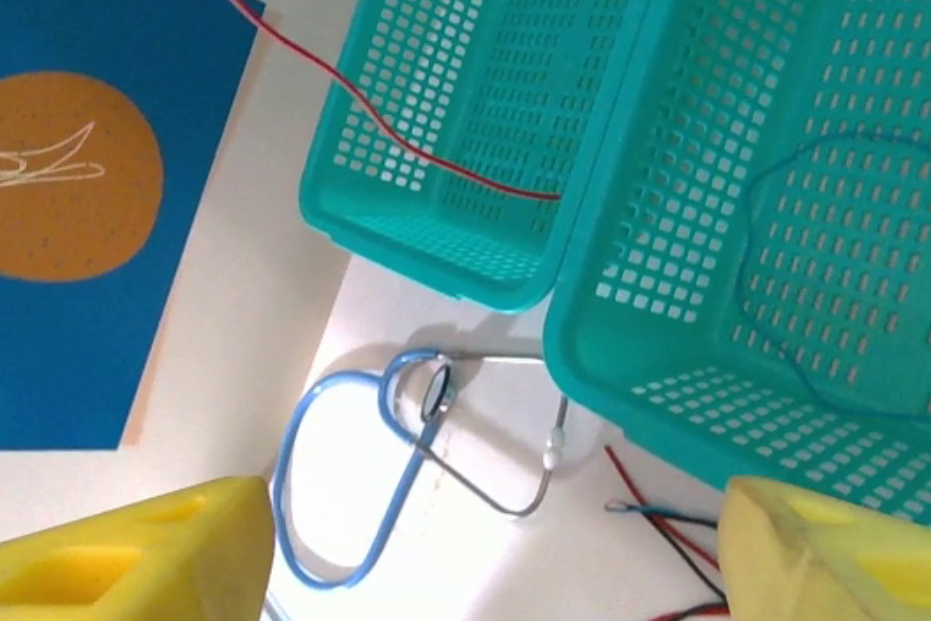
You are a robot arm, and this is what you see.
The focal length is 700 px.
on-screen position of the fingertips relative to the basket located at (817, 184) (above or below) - below
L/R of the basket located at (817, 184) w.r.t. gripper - right
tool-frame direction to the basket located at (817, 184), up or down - down
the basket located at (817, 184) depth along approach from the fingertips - 282 millimetres
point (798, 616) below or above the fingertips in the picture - below
